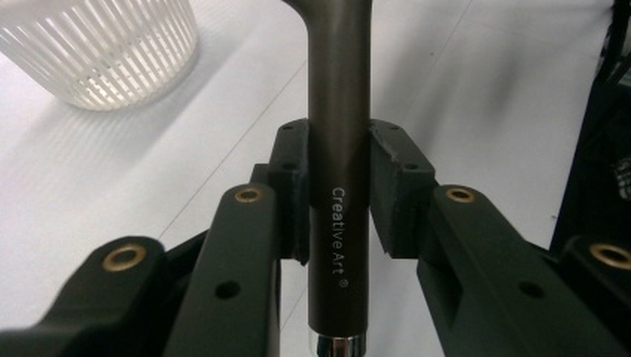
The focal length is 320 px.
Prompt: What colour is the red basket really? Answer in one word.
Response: White

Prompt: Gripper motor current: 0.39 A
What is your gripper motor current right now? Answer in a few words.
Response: It is 0.39 A.

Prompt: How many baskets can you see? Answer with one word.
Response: One

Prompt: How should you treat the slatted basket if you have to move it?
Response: Grip its rim gently, without squeezing.

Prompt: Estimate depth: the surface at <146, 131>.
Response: 23.5 cm

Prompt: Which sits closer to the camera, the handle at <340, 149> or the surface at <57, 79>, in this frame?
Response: The handle at <340, 149>

